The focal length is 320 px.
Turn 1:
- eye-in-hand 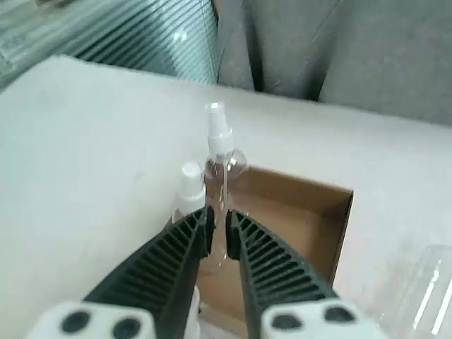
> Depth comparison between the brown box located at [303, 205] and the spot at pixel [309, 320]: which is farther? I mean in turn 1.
The brown box located at [303, 205].
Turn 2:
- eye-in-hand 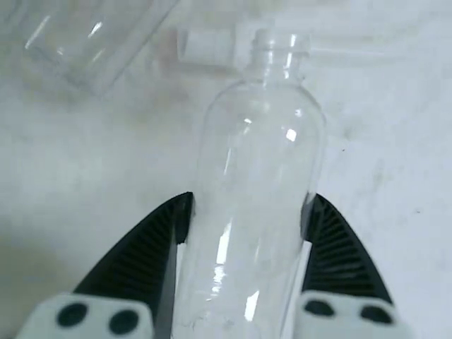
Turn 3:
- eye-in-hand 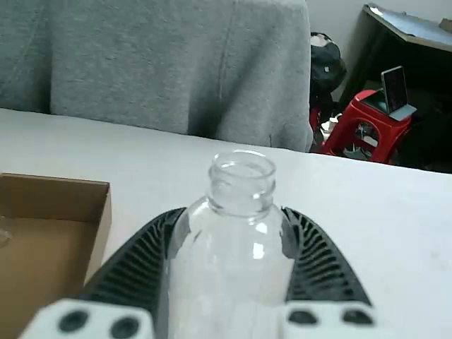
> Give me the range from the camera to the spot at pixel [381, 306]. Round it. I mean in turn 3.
31 centimeters.
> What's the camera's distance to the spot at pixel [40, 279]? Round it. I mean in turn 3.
26 centimeters.
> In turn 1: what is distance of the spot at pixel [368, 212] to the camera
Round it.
34 centimeters.
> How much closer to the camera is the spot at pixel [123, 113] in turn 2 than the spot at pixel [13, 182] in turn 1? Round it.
28 centimeters.
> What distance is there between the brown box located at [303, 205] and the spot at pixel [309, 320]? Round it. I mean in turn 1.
28 centimeters.
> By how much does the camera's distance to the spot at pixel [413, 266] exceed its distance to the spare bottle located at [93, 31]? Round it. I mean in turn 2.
5 centimeters.
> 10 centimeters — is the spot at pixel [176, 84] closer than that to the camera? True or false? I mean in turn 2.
False.
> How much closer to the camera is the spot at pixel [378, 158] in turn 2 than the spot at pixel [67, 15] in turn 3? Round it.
16 centimeters.
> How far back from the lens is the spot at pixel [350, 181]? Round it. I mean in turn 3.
47 centimeters.
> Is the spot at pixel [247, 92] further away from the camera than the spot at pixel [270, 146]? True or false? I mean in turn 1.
True.
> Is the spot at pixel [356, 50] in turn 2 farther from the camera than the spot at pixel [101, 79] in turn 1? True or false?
False.
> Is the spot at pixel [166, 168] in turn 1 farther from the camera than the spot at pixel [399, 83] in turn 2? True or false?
True.
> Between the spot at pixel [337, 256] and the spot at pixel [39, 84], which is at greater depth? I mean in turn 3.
The spot at pixel [39, 84].
